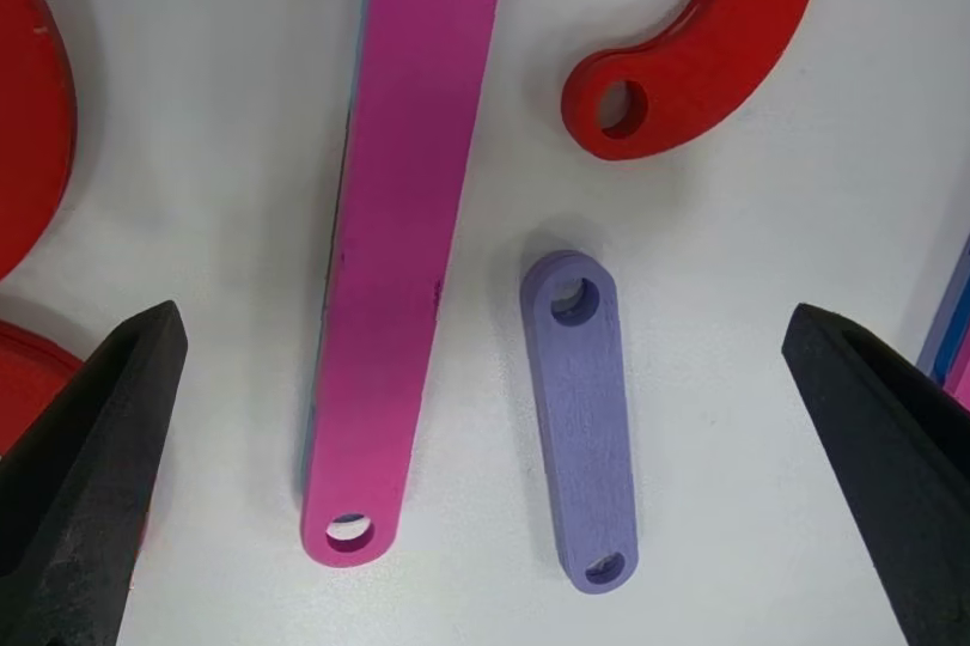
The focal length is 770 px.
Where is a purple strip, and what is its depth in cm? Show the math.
Location: (585, 416)
Endpoints: (539, 427), (627, 416)
Size in pixels = √((627 - 539)² + (427 - 416)²) = 89 px
True size ≈ 2.0 cm
Depth = focal length × true size / size in pixels = 770 × 2.0 / 89 = 17.3 cm
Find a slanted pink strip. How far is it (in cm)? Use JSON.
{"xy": [394, 238], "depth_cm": 13.5}
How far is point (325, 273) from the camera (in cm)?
14.3
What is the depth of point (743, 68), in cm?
13.7
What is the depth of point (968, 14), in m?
0.151
